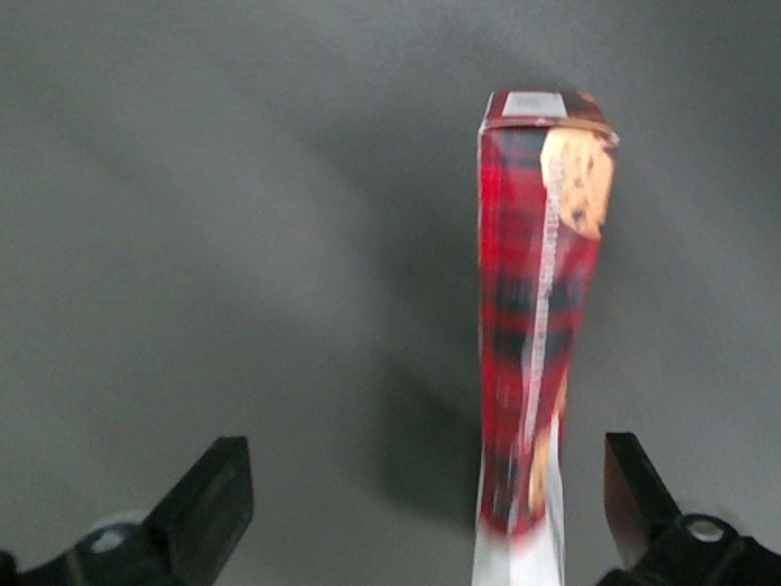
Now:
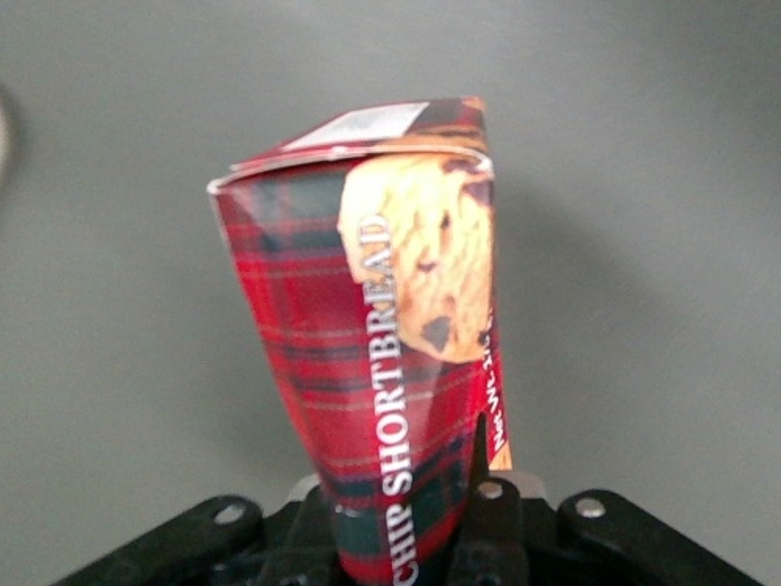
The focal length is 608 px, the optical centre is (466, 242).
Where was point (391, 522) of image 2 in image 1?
moved
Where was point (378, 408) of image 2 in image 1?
moved
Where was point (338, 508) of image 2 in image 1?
on the gripper
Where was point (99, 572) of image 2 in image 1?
on the gripper
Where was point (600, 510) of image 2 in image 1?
on the gripper
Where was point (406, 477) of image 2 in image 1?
moved
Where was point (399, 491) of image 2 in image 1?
moved
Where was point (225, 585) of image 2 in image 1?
on the gripper
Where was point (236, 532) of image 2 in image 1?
on the gripper
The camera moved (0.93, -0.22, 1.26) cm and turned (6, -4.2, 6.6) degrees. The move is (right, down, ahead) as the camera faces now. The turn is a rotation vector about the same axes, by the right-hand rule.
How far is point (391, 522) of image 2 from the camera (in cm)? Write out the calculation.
In image 1: it moved, so can't triangulate
Estimated depth ~ 8.9 cm
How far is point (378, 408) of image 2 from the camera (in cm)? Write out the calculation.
In image 1: it moved, so can't triangulate
Estimated depth ~ 8.3 cm
